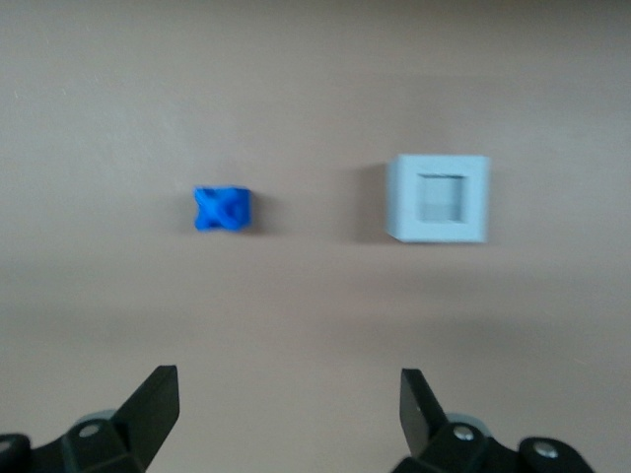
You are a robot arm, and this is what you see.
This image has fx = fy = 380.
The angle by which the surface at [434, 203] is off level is 3 deg.
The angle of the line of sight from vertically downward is 6 deg.
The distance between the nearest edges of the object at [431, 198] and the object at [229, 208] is 16.3 centimeters.
